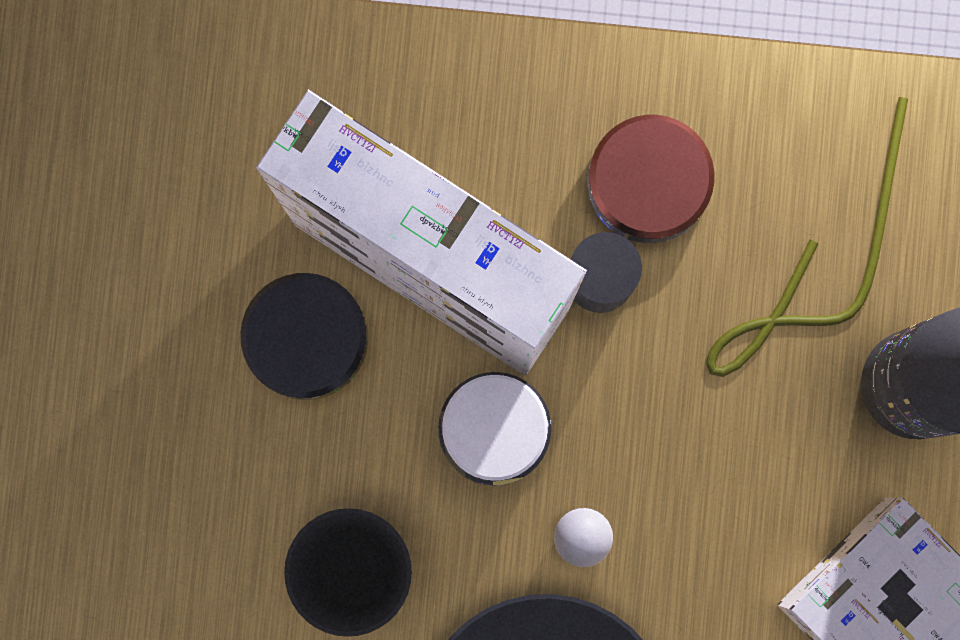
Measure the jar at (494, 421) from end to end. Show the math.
True span: about 7.1 cm
Endpoints: (494, 372), (494, 485)
Apparent span = 485 - 372 = 113 px
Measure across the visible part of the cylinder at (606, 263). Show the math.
True span: about 5.2 cm
Endpoints: (604, 232), (610, 310)
Apparent span = sqrt((610 - 604)^2 + (310 - 232)^2) = 78 px
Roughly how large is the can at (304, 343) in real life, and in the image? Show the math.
True span: about 8.5 cm
Endpoints: (304, 273), (304, 399)
Apparent span = 399 - 273 = 126 px
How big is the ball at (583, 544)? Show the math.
True span: about 3.9 cm
Endpoints: (583, 508), (583, 566)
Apparent span = 566 - 508 = 58 px
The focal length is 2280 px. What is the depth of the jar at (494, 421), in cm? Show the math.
Depth = focal length * true span / apparent span = 2280 * 7.1 / 113 = 143.3 cm
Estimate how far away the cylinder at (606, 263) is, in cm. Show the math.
Depth = focal length * true span / apparent span = 2280 * 5.2 / 78 = 152.0 cm
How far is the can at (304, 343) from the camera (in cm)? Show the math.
Depth = focal length * true span / apparent span = 2280 * 8.5 / 126 = 153.8 cm
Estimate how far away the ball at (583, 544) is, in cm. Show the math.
Depth = focal length * true span / apparent span = 2280 * 3.9 / 58 = 153.3 cm
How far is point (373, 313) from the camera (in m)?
1.574
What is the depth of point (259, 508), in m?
1.563
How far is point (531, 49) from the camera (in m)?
1.588
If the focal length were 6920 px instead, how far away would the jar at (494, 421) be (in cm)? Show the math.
Depth = focal length * true span / apparent span = 6920 * 7.1 / 113 = 434.8 cm
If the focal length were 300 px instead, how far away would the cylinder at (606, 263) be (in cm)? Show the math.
Depth = focal length * true span / apparent span = 300 * 5.2 / 78 = 20.0 cm
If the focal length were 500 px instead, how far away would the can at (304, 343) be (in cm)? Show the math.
Depth = focal length * true span / apparent span = 500 * 8.5 / 126 = 33.7 cm
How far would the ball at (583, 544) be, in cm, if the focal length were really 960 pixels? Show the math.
Depth = focal length * true span / apparent span = 960 * 3.9 / 58 = 64.6 cm
